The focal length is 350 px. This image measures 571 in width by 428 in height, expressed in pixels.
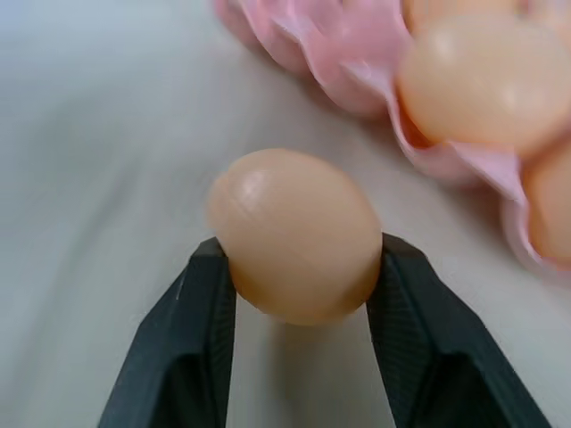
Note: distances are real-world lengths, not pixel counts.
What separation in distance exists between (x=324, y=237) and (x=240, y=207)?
0.02 metres

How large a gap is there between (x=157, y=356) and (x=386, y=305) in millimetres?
45

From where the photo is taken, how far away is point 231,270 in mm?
80

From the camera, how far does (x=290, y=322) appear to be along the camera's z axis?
3.12 inches

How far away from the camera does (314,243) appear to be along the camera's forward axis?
2.91 inches

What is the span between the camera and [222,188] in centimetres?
8.4

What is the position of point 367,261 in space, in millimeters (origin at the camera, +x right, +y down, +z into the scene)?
(19, 10, 76)

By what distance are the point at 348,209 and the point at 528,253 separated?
0.07 metres

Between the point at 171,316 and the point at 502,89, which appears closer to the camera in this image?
the point at 171,316

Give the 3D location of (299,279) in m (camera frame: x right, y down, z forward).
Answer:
(0.004, 0.014, 0.074)

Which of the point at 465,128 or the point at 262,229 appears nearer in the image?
the point at 262,229

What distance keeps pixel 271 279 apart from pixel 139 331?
0.090 ft

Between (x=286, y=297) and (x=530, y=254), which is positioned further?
(x=530, y=254)

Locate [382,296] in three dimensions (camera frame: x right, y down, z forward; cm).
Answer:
(2.2, 1.8, 7.6)

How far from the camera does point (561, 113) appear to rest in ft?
0.32

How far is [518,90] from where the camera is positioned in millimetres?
96

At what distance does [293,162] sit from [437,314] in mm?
44

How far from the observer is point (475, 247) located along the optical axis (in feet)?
0.37

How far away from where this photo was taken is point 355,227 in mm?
78

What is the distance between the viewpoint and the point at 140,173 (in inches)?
5.72

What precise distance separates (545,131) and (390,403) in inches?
3.37
